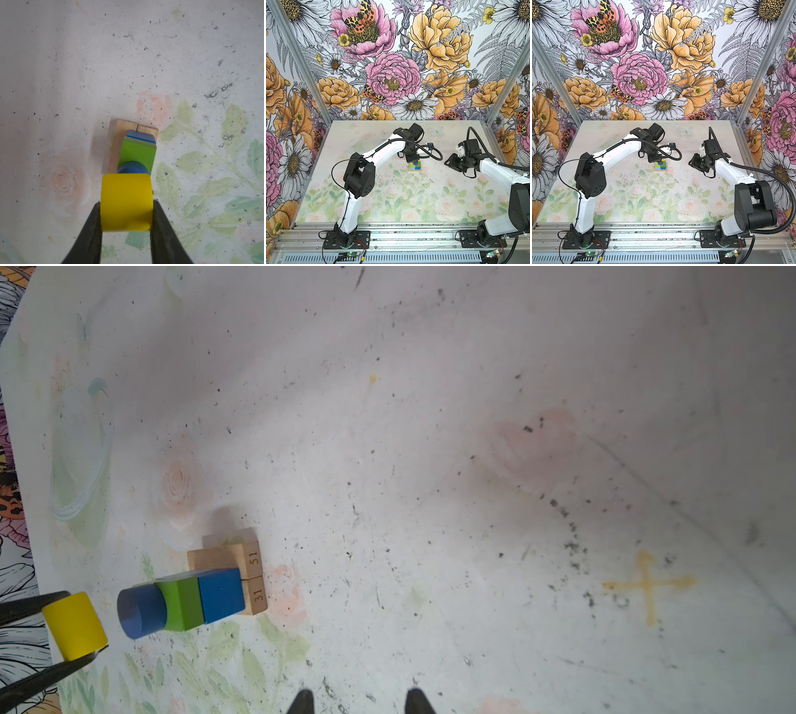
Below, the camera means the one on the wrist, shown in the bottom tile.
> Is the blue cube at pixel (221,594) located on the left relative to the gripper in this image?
Yes.
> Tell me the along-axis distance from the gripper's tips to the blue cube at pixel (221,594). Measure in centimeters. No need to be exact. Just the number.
11
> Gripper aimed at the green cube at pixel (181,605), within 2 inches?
No.
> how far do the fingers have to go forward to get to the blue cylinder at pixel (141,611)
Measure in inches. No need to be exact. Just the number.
3
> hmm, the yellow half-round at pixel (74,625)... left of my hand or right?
left
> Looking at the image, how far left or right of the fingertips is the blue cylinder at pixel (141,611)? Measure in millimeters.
left: 129
